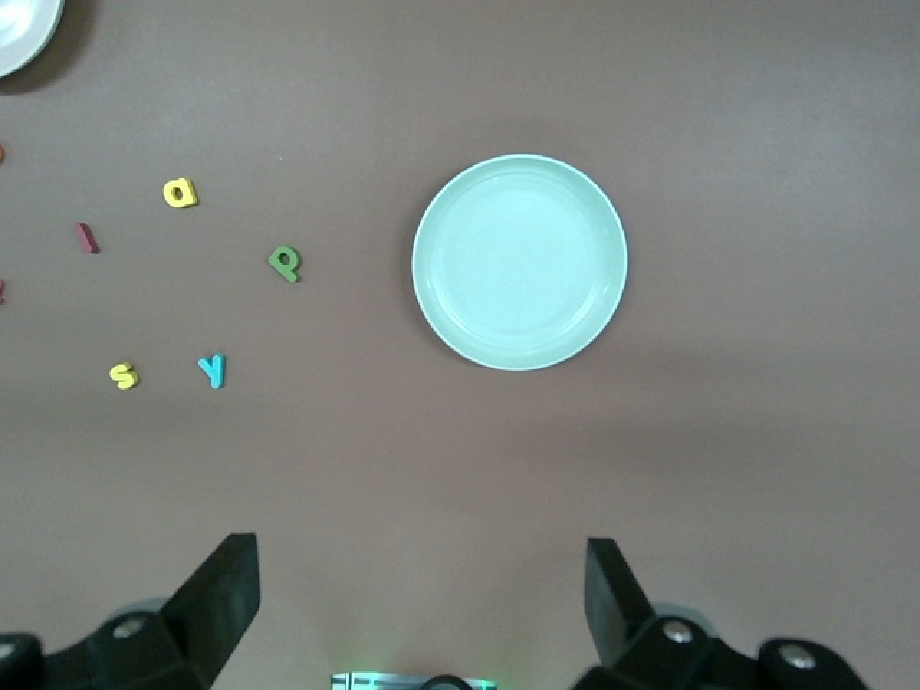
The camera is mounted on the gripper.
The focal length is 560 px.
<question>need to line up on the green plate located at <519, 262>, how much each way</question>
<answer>2.7 inches right, 3.8 inches up.</answer>
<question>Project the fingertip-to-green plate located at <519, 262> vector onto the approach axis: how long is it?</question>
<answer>Roughly 15.0 inches.</answer>
